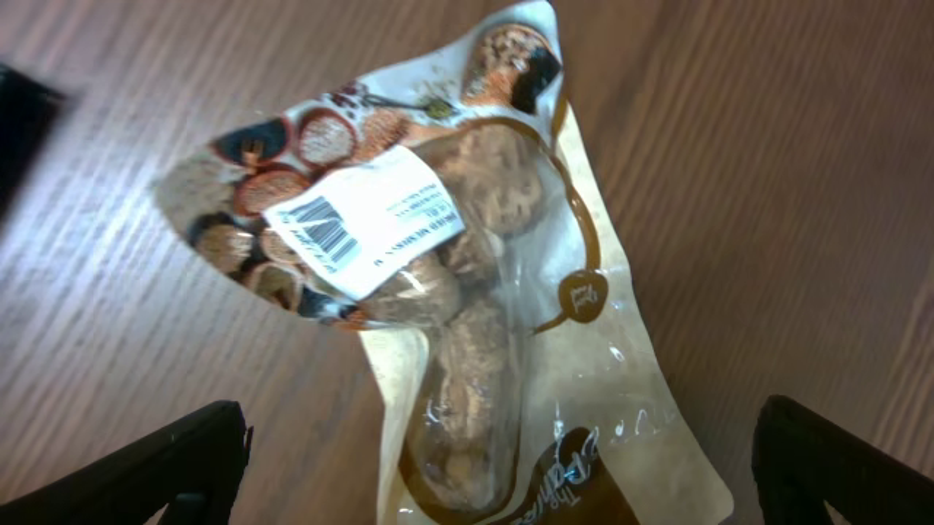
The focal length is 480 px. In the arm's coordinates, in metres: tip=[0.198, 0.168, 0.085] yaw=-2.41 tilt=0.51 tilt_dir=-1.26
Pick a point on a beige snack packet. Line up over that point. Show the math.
Beige snack packet: pixel (397, 210)
Where the gripper would land: (422, 363)
Offset right in the picture ~ -0.010 m
Offset up in the picture ~ 0.050 m
Picture right, in the arm's axes = (cos(yaw), sin(yaw)) = (cos(-2.41), sin(-2.41)) = (-0.744, -0.668)
Picture up, in the arm's axes = (-sin(yaw), cos(yaw)) = (0.668, -0.744)
Move = offset right * picture right + offset up * picture up = -0.010 * (-0.744, -0.668) + 0.050 * (0.668, -0.744) = (0.041, -0.031) m
Target = tip + move = (0.198, 0.168) + (0.041, -0.031) = (0.239, 0.137) m
Length of the move = sqrt(0.041**2 + (-0.031)**2) = 0.051 m
Already lined up (within 0.02 m)? 0.051 >= 0.02, so no
